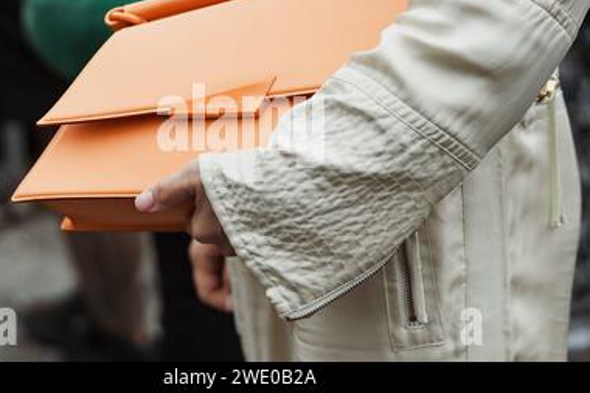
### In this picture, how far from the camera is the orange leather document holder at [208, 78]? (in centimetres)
Approx. 130.7 centimetres

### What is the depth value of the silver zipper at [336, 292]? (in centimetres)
Approx. 125.4 centimetres

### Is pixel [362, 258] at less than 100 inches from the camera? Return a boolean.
True

